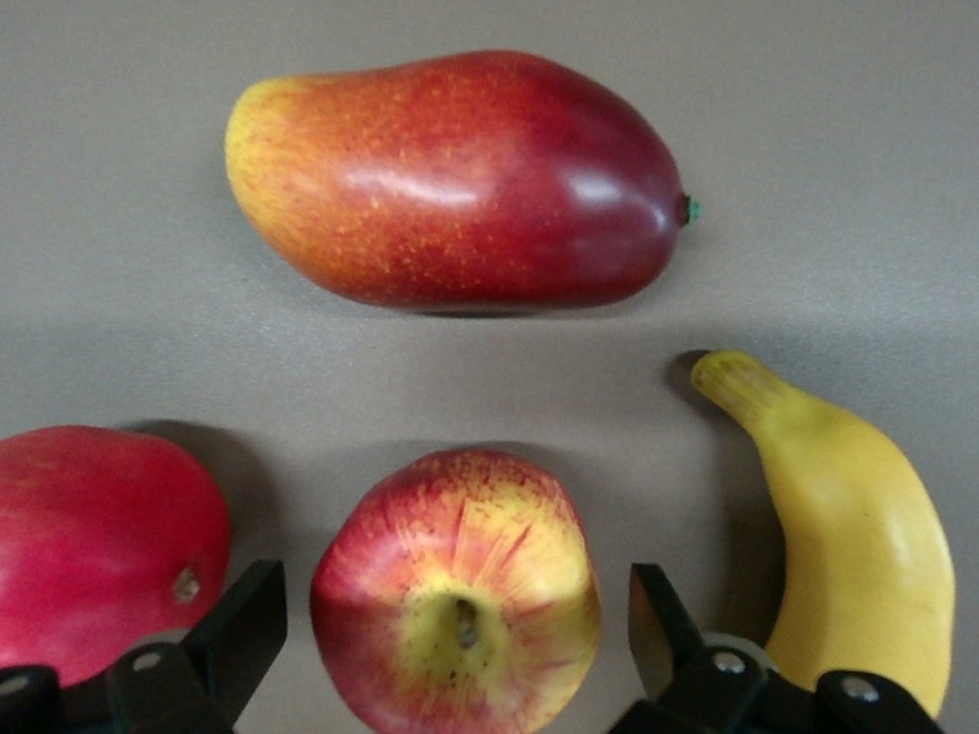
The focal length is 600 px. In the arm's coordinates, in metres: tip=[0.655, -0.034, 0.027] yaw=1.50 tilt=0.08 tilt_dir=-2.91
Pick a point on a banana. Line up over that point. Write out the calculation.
Banana: at (868, 600)
Where the gripper would land: (457, 597)
Gap right in the picture ≈ 0.110 m
Gap up in the picture ≈ 0.000 m
Picture right, in the arm's axes = (cos(yaw), sin(yaw)) = (cos(1.50), sin(1.50)) = (0.071, 0.997)
Picture up, in the arm's axes = (-sin(yaw), cos(yaw)) = (-0.997, 0.071)
Move = gap right · picture right + gap up · picture up = 0.110 · (0.071, 0.997) + 0.000 · (-0.997, 0.071) = (0.008, 0.110) m
New position = tip + move = (0.655, -0.034) + (0.008, 0.110) = (0.663, 0.076) m
Distance to move = √(0.008² + 0.110²) = 0.110 m
Lined up before the move (within 0.02 m)? 0.110 ≥ 0.02, so no
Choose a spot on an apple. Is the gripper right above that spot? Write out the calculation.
Apple: at (453, 597)
Where the gripper would land: (457, 597)
Gap right in the picture ≈ 0.002 m
Gap up in the picture ≈ 0.011 m
Picture right, in the arm's axes = (cos(yaw), sin(yaw)) = (cos(1.50), sin(1.50)) = (0.071, 0.997)
Picture up, in the arm's axes = (-sin(yaw), cos(yaw)) = (-0.997, 0.071)
Move = gap right · picture right + gap up · picture up = 0.002 · (0.071, 0.997) + 0.011 · (-0.997, 0.071) = (-0.011, 0.003) m
New position = tip + move = (0.655, -0.034) + (-0.011, 0.003) = (0.644, -0.031) m
Distance to move = √((-0.011)² + 0.003²) = 0.011 m
Lined up (within 0.02 m)? 0.011 < 0.02, so yes
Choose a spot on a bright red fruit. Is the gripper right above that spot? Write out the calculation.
Bright red fruit: at (113, 520)
Where the gripper would land: (457, 597)
Gap right in the picture ≈ -0.079 m
Gap up in the picture ≈ 0.028 m
Picture right, in the arm's axes = (cos(yaw), sin(yaw)) = (cos(1.50), sin(1.50)) = (0.071, 0.997)
Picture up, in the arm's axes = (-sin(yaw), cos(yaw)) = (-0.997, 0.071)
Move = gap right · picture right + gap up · picture up = -0.079 · (0.071, 0.997) + 0.028 · (-0.997, 0.071) = (-0.034, -0.077) m
New position = tip + move = (0.655, -0.034) + (-0.034, -0.077) = (0.621, -0.111) m
Distance to move = √((-0.034)² + (-0.077)²) = 0.084 m
Lined up (within 0.02 m)? 0.084 ≥ 0.02, so no
